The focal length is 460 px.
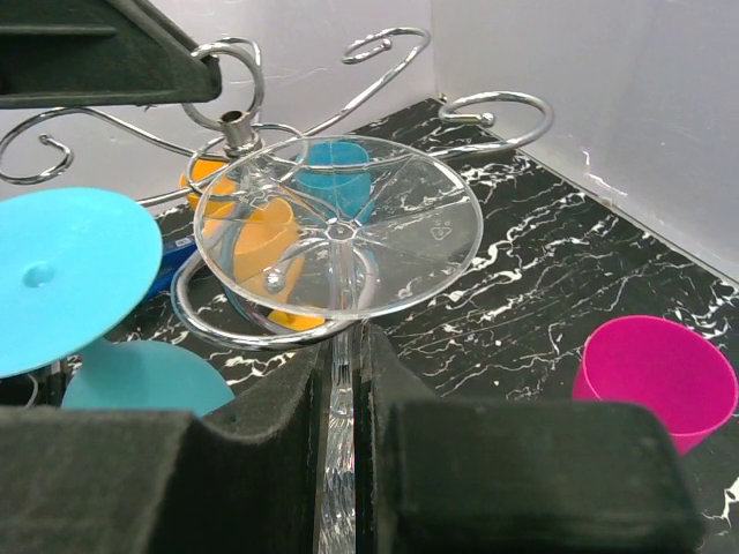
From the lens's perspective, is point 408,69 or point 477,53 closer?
point 477,53

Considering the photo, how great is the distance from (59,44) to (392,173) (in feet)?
0.429

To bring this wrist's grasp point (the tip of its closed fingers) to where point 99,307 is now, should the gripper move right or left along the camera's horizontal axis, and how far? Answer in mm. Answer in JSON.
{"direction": "left", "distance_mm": 68}

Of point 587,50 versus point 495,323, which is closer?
point 495,323

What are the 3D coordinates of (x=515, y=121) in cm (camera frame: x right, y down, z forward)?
(23.4, -25.7, 72.7)

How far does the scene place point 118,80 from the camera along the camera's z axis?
0.162m

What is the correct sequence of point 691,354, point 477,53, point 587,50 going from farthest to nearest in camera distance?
point 477,53 → point 587,50 → point 691,354

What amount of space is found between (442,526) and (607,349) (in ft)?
1.072

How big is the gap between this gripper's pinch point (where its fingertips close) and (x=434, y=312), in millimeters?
390

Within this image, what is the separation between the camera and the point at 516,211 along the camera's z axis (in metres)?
0.624

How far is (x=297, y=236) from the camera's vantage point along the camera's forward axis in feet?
0.355

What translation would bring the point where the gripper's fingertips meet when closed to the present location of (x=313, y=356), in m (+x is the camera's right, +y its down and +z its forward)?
(-0.006, 0.001, -0.039)

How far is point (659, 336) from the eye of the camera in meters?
0.300

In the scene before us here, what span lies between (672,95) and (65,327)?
1.989 feet

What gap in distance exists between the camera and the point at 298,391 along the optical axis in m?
0.086

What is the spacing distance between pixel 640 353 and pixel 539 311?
199 millimetres

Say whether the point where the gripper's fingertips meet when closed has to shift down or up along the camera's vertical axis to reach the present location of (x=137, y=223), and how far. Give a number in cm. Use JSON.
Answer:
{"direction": "up", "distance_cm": 3.5}

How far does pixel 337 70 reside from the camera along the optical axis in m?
0.774

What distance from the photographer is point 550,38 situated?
60.6 cm

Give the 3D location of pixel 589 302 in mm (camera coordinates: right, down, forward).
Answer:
(246, 24, 508)

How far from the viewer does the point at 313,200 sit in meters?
0.115

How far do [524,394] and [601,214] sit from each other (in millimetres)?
293

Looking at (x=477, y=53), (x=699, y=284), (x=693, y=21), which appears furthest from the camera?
(x=477, y=53)

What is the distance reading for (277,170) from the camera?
117 mm

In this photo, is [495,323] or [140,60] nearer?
[140,60]

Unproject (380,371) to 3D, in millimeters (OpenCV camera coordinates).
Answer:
(2, 19, 98)
